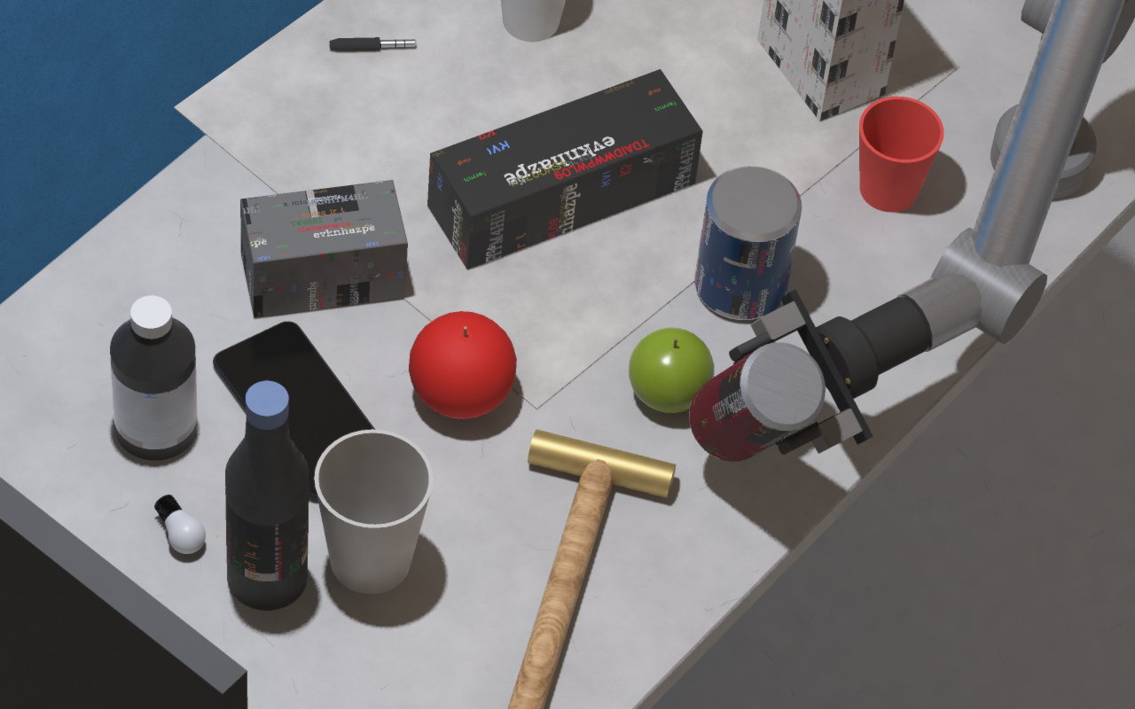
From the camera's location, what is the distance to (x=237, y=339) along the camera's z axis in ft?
9.638

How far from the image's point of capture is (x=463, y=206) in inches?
115.83

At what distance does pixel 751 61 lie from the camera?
10.288 ft

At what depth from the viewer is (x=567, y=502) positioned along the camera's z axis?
9.410 ft

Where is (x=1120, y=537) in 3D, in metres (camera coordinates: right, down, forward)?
(0.590, 0.195, 4.025)

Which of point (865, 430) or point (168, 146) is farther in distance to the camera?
point (168, 146)

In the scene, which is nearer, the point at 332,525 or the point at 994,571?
the point at 332,525

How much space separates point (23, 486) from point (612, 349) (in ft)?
1.543

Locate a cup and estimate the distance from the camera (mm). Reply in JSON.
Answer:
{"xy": [896, 151], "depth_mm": 3064}

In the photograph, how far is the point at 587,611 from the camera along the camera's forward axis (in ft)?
9.227

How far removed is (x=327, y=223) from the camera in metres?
2.917

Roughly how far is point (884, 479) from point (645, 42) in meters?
1.028

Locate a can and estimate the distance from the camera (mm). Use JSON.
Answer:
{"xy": [747, 242], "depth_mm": 2893}

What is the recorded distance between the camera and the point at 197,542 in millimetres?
2803

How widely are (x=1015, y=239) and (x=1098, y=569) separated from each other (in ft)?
3.991

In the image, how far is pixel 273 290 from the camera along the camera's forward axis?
9.596ft

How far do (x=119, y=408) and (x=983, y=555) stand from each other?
1414mm

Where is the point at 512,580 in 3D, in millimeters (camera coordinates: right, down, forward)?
(-41, 169, 2825)
